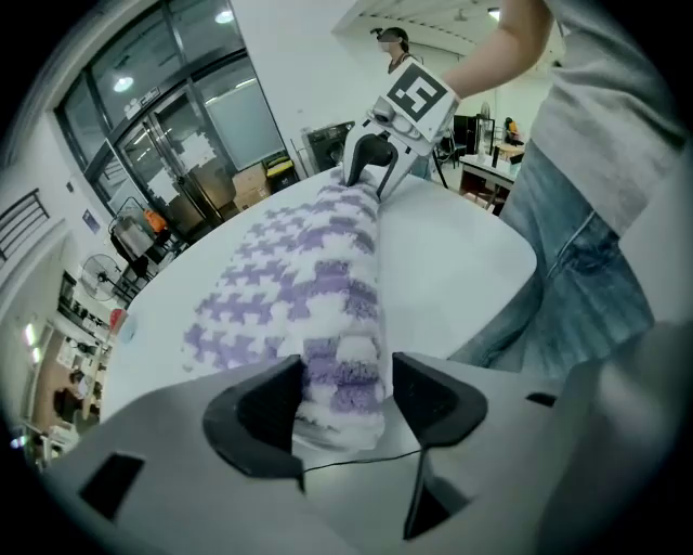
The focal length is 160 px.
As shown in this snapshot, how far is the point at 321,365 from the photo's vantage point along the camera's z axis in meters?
0.103

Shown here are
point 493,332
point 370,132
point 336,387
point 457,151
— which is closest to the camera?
point 336,387

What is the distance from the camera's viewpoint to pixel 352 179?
235mm

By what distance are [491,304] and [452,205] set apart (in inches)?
7.06

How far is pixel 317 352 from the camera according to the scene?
107mm

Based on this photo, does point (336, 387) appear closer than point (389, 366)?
Yes

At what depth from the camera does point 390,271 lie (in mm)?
180

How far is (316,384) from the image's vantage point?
9.9 cm

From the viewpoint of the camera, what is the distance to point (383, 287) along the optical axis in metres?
0.169

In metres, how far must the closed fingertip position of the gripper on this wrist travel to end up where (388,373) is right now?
0.046

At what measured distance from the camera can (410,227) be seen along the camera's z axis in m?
0.220

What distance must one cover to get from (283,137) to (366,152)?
2.827 metres

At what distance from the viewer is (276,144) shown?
7.241 feet

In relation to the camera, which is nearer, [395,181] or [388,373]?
[388,373]

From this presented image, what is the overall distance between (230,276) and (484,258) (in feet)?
1.204

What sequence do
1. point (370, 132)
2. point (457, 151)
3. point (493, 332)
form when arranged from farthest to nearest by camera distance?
point (457, 151) > point (370, 132) > point (493, 332)

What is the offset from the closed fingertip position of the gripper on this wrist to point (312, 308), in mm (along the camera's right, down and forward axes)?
(-36, -28, 14)

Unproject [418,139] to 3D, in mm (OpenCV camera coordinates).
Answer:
(93, -181, 171)

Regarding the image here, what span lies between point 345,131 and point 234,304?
91.56 inches

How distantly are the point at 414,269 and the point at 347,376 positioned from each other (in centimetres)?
13.0

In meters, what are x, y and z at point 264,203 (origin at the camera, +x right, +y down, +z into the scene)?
(-0.265, -0.229, 0.463)

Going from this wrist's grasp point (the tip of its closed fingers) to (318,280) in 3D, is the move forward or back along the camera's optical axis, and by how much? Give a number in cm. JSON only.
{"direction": "forward", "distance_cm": 2.4}

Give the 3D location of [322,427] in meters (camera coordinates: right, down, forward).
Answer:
(-0.017, 0.100, 0.084)

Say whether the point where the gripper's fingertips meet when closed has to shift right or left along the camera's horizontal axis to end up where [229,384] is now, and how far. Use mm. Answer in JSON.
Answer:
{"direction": "left", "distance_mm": 61}

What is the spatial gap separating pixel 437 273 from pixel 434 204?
0.149m

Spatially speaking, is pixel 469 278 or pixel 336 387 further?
pixel 469 278

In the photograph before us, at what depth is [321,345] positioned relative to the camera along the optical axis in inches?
4.29
